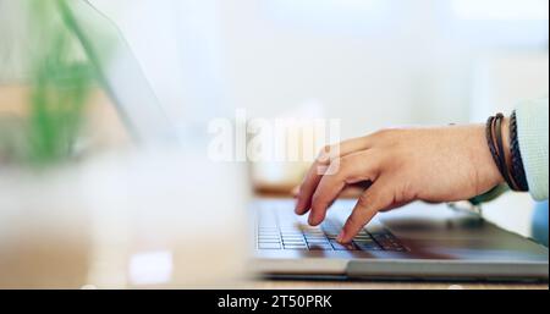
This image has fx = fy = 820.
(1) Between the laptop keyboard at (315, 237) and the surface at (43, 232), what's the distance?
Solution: 20.4cm
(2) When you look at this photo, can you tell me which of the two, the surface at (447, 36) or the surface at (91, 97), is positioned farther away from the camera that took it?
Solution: the surface at (447, 36)
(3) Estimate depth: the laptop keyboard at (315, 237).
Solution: 62.2cm
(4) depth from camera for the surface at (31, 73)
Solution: 61.3cm
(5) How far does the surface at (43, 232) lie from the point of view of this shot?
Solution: 61.2cm
